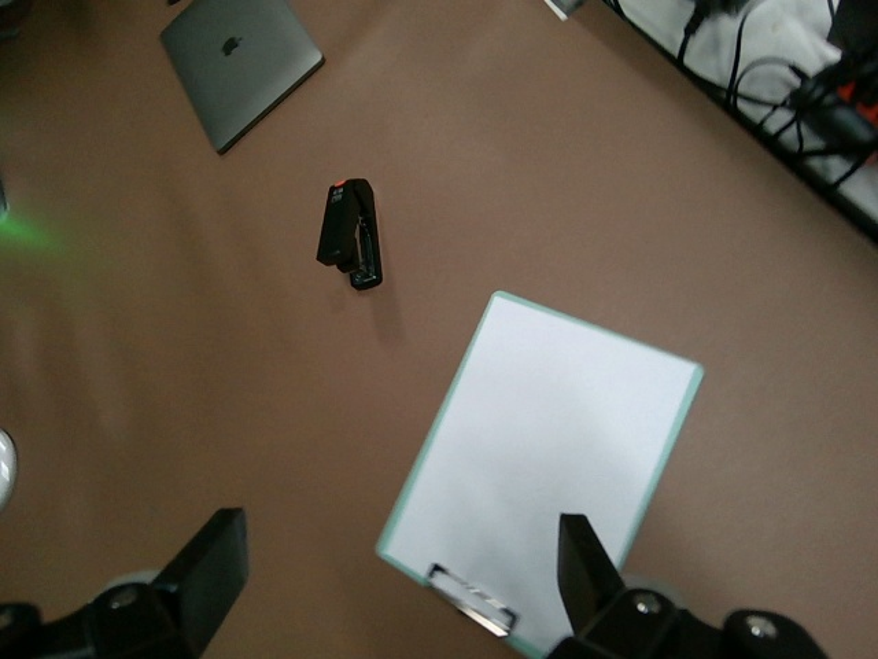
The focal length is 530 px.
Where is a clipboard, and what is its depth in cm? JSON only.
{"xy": [559, 419], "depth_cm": 52.3}
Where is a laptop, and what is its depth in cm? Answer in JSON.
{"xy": [242, 54], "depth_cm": 80.1}
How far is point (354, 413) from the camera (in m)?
0.61
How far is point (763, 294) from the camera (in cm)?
48.5
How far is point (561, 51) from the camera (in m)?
0.62
